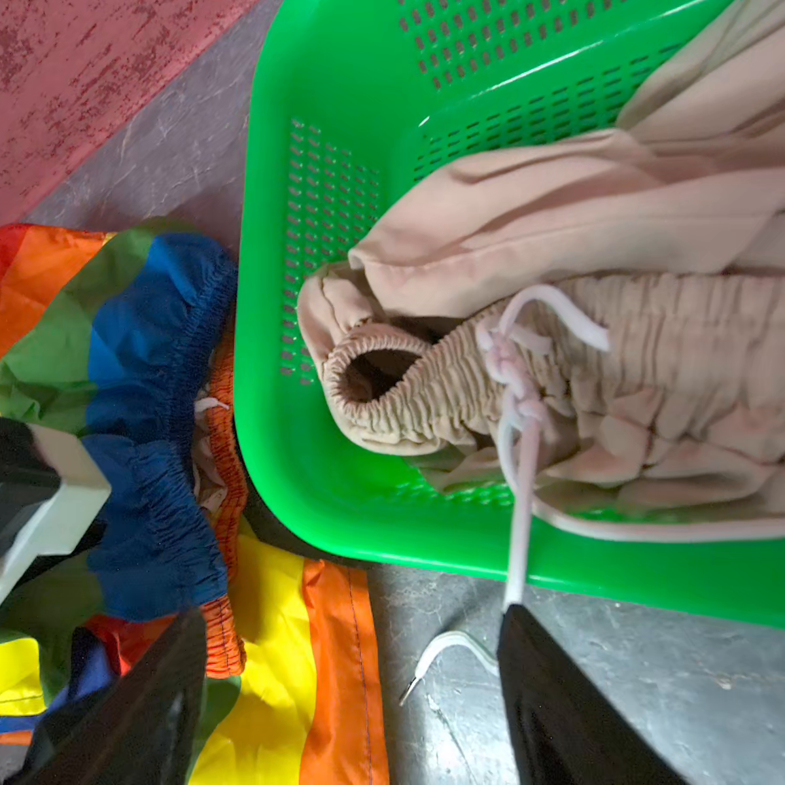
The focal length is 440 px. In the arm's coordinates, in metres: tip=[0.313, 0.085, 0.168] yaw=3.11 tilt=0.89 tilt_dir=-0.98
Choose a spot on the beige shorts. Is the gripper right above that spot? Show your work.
Beige shorts: at (678, 380)
Spot straight below the gripper: (453, 580)
Error right in the image: about 0.067 m
Error up in the image: about 0.054 m
Image right, in the arm's axes = (cos(yaw), sin(yaw)) = (cos(3.11), sin(3.11)) = (-1.000, 0.032)
Image up, in the arm's axes = (-sin(yaw), cos(yaw)) = (-0.032, -1.000)
Move = error right * image right + error up * image up = 0.067 * (-1.000, 0.032) + 0.054 * (-0.032, -1.000) = (-0.069, -0.052) m
New position = tip + move = (0.313, 0.085) + (-0.069, -0.052) = (0.244, 0.033) m
Length of the move = sqrt((-0.069)^2 + (-0.052)^2) = 0.086 m
Lined up (within 0.02 m)? 0.086 >= 0.02, so no
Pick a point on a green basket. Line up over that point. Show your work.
Green basket: at (316, 136)
Spot straight below the gripper: (453, 580)
Error right in the image: about -0.070 m
Error up in the image: about 0.203 m
Image right, in the arm's axes = (cos(yaw), sin(yaw)) = (cos(3.11), sin(3.11)) = (-1.000, 0.032)
Image up, in the arm's axes = (-sin(yaw), cos(yaw)) = (-0.032, -1.000)
Move = error right * image right + error up * image up = -0.070 * (-1.000, 0.032) + 0.203 * (-0.032, -1.000) = (0.064, -0.205) m
New position = tip + move = (0.313, 0.085) + (0.064, -0.205) = (0.377, -0.120) m
Length of the move = sqrt(0.064^2 + (-0.205)^2) = 0.215 m
Lined up to begin with (within 0.02 m)? 0.215 >= 0.02, so no
